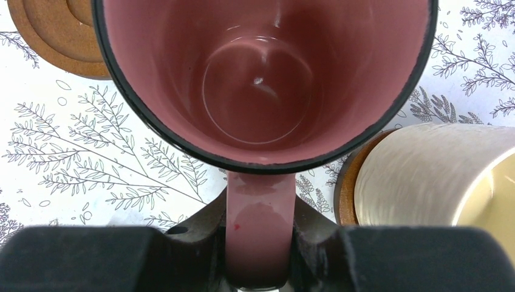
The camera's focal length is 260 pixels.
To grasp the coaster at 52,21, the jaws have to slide left.
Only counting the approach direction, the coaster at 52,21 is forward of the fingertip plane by 3.7 in.
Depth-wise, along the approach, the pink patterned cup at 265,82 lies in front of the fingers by 2.5 in.
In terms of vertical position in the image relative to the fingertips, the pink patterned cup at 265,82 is further up.
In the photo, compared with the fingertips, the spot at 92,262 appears lower.
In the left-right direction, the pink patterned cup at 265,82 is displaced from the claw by 0.2 in to the right.
